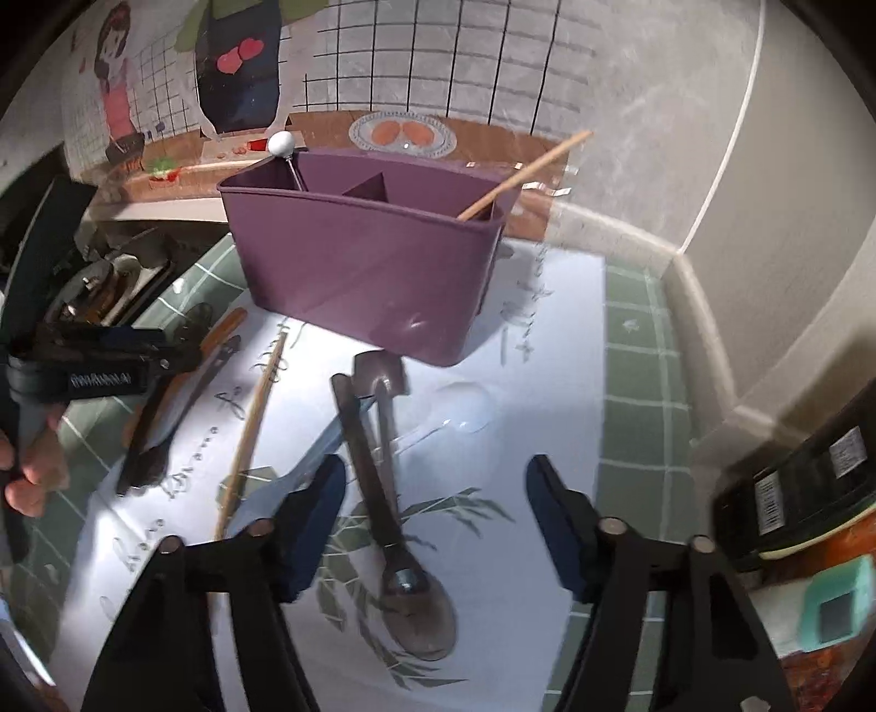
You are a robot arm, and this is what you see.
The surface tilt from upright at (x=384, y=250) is 1°.
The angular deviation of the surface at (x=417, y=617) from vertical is 88°.
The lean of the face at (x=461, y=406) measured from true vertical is 89°.
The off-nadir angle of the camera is 39°.
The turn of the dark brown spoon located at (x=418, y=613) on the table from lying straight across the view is 74°.
